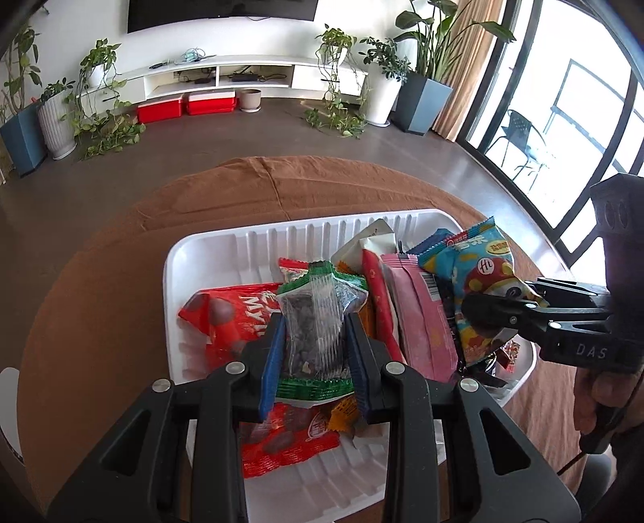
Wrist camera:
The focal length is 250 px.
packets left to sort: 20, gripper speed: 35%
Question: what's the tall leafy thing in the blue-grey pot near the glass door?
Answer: A potted plant

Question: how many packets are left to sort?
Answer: There are 20 packets left to sort.

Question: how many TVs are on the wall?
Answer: There is one TV on the wall.

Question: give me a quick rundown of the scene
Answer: A white plastic tray full of colorful snack packets sits on a round table with a brown cloth, with a black gripper in front of it. Another gripper held by a hand reaches in from the right. Behind are potted plants, a low white TV stand and a big glass door.

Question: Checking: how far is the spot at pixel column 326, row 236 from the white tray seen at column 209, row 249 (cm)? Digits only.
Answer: 9.0

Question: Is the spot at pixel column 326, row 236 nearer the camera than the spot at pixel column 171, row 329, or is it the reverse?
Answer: spot at pixel column 171, row 329

